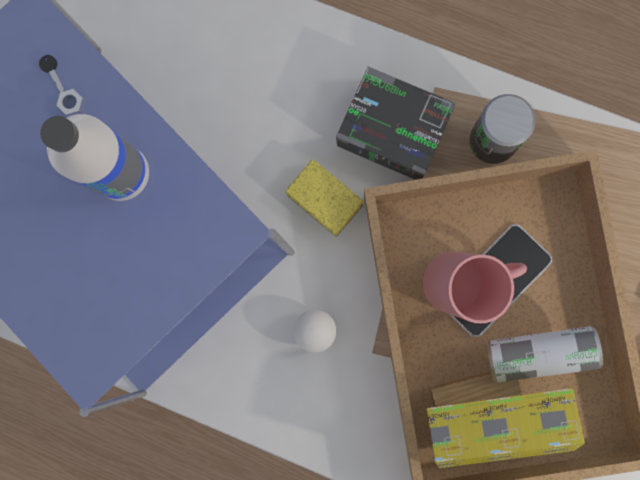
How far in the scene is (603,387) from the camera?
109.4cm

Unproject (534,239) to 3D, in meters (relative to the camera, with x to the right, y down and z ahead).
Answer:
(0.288, -0.001, 1.112)

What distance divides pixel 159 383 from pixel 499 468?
0.468 m

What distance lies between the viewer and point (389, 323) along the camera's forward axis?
104.5 centimetres

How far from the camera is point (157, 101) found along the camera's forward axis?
3.833 ft

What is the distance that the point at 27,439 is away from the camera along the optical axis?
2.010m

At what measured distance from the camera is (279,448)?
43.77 inches

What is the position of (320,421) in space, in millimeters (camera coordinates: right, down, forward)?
(1, 244, 1113)

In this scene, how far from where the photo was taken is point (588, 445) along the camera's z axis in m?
1.088

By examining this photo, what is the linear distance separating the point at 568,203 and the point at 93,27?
27.95 inches

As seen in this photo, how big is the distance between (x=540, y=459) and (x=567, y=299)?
214 mm

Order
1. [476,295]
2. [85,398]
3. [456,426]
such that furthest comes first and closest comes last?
[476,295] > [456,426] > [85,398]

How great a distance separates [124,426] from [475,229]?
1.206m

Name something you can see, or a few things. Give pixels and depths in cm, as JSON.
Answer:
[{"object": "can", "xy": [545, 354], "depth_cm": 101.2}]

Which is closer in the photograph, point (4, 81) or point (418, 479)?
point (4, 81)

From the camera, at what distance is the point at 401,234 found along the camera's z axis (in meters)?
1.128

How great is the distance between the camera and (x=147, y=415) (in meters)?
2.002

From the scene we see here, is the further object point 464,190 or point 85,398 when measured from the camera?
point 464,190
